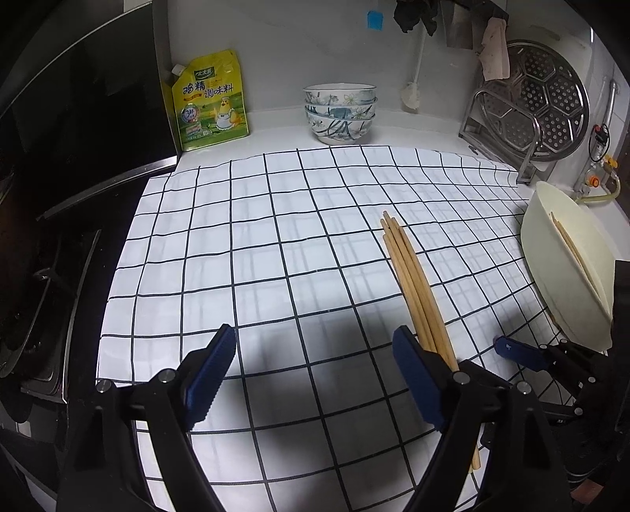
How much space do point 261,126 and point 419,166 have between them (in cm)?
30.0

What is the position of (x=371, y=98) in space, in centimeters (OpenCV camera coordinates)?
(8.8, -25.3, 29.6)

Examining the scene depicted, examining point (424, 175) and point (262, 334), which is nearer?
point (262, 334)

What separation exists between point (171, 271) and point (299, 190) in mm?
171

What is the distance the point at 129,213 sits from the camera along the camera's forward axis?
0.852ft

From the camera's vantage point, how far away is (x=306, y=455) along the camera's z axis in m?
0.121

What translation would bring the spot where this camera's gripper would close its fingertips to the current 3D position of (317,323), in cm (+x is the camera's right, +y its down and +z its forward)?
(0.3, 1.1, 5.2)

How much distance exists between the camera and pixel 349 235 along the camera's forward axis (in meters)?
0.241

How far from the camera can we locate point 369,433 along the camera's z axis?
0.132 m

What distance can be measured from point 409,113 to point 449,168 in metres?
0.211

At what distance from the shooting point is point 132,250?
207mm

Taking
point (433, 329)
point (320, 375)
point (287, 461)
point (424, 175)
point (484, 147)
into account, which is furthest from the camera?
point (484, 147)

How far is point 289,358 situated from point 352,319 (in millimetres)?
58

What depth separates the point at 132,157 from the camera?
298mm

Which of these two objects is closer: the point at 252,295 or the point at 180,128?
the point at 252,295

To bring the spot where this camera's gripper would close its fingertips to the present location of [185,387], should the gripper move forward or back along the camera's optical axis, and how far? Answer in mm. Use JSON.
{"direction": "back", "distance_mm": 65}

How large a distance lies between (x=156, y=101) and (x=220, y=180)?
18.9cm

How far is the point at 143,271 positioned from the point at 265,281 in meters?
0.128

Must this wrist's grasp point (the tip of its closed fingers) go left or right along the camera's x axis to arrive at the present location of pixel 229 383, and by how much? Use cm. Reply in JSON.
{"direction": "left", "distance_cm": 6.0}

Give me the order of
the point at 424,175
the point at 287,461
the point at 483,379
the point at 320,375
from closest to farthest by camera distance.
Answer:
the point at 483,379
the point at 287,461
the point at 320,375
the point at 424,175

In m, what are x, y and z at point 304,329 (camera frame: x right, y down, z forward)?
(-0.007, 0.050, 0.179)

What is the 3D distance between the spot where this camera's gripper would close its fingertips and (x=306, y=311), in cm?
5.8

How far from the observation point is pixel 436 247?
0.238 m

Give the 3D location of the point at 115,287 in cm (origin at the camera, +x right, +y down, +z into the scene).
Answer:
(-19.5, 2.3, 17.7)

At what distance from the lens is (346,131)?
12.87 inches

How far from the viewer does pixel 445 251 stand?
23.5 centimetres

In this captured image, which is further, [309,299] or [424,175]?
[424,175]
